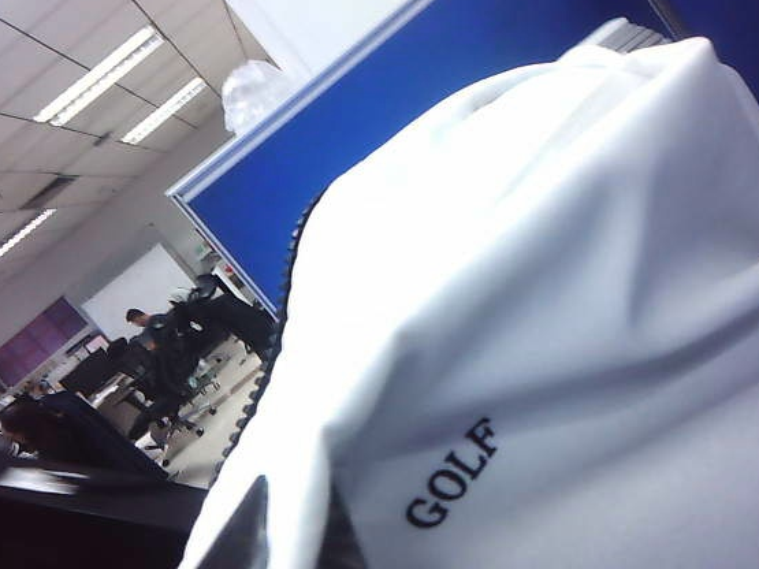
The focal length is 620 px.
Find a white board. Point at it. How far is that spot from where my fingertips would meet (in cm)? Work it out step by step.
Where the fingertips would meet: at (291, 480), depth ≈ 9.6 cm
White board: at (145, 287), depth ≈ 400.5 cm
Ahead = object depth − fingertip depth = 400.5 − 9.6 = 390.9 cm
Right of the fingertips ≈ -130.3 cm
Down from the fingertips ≈ 27.9 cm
Straight-line distance = √(ahead² + right² + down²) = √(390.9² + (-130.3)² + 27.9²) = 413.0 cm
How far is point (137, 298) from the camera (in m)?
4.00
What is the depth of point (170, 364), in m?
3.52
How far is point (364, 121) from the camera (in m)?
0.68
